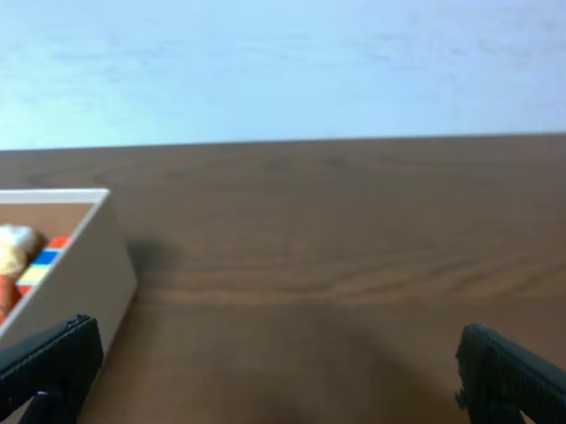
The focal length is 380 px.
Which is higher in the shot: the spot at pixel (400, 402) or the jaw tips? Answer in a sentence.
In the shot, the jaw tips appear higher than the spot at pixel (400, 402).
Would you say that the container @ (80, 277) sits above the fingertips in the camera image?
Yes.
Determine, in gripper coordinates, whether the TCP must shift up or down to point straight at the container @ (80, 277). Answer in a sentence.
Go down.
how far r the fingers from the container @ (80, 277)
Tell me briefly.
0.203 m in a straight line.
